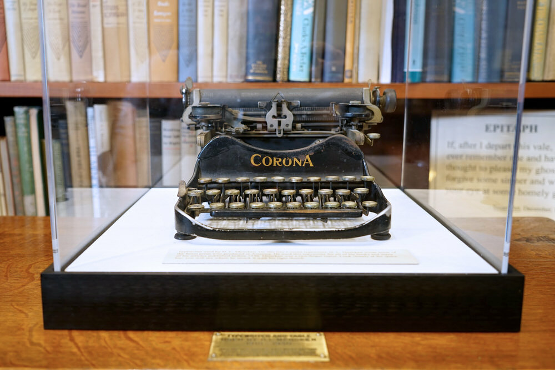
the book seen at <25, 158> longest dimension - 19 cm
the book spine seen at <36, 159> longest dimension - 19 cm
the black wooden case base seen at <281, 303> longest dimension - 52 cm
the brass plaque seen at <268, 346> longest dimension - 12 cm
farther one between the antique typewriter seen at <282, 164> and the black wooden case base seen at <281, 303> - the antique typewriter
estimated width of the antique typewriter seen at <282, 164> - 25 cm
